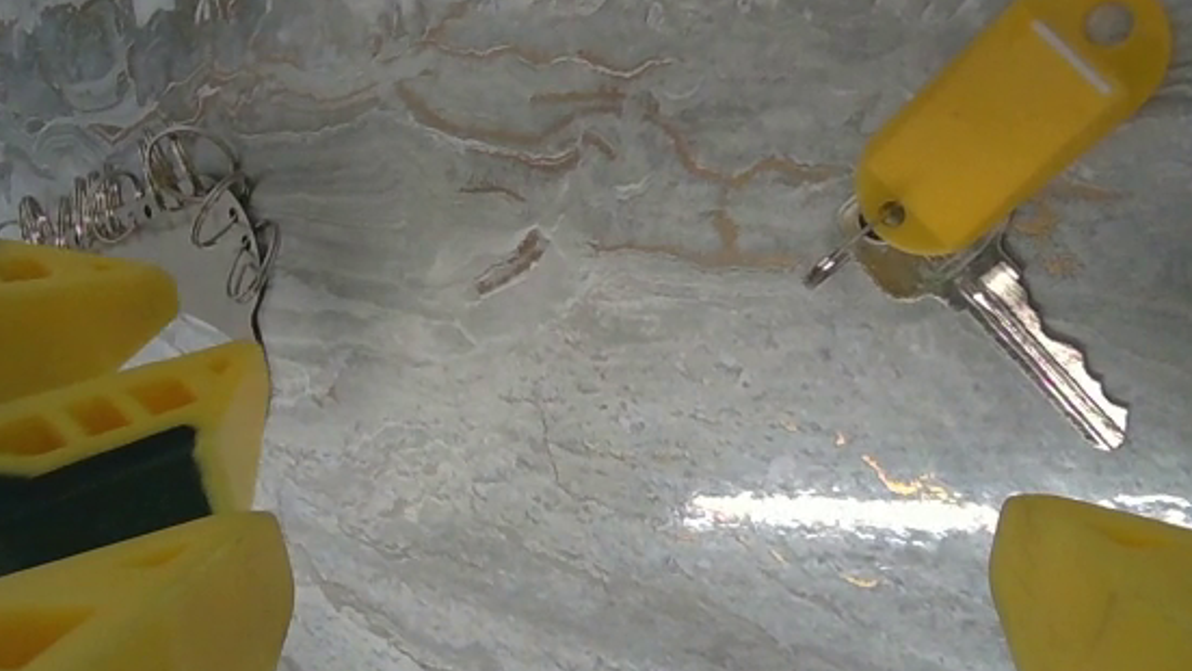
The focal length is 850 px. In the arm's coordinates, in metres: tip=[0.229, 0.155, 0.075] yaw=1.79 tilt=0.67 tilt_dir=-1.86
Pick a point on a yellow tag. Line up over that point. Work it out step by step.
Yellow tag: at (1004, 117)
Going straight down, the gripper lands at: (848, 385)
Error right in the image ≈ 0.024 m
Error up in the image ≈ 0.045 m
Image right, in the arm's axes = (cos(yaw), sin(yaw)) = (cos(1.79), sin(1.79)) = (-0.217, 0.976)
Image up, in the arm's axes = (-sin(yaw), cos(yaw)) = (-0.976, -0.217)
Move = error right * image right + error up * image up = 0.024 * (-0.217, 0.976) + 0.045 * (-0.976, -0.217) = (-0.049, 0.014) m
Target = tip + move = (0.229, 0.155) + (-0.049, 0.014) = (0.180, 0.169) m
Length of the move = sqrt((-0.049)^2 + 0.014^2) = 0.051 m
Lined up before the move (within 0.02 m)? 0.051 >= 0.02, so no
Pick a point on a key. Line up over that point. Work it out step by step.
Key: at (1011, 334)
Going straight down, the gripper lands at: (848, 385)
Error right in the image ≈ 0.025 m
Error up in the image ≈ 0.012 m
Image right, in the arm's axes = (cos(yaw), sin(yaw)) = (cos(1.79), sin(1.79)) = (-0.217, 0.976)
Image up, in the arm's axes = (-sin(yaw), cos(yaw)) = (-0.976, -0.217)
Move = error right * image right + error up * image up = 0.025 * (-0.217, 0.976) + 0.012 * (-0.976, -0.217) = (-0.017, 0.022) m
Target = tip + move = (0.229, 0.155) + (-0.017, 0.022) = (0.212, 0.177) m
Length of the move = sqrt((-0.017)^2 + 0.022^2) = 0.028 m
Lined up before the move (within 0.02 m)? 0.028 >= 0.02, so no
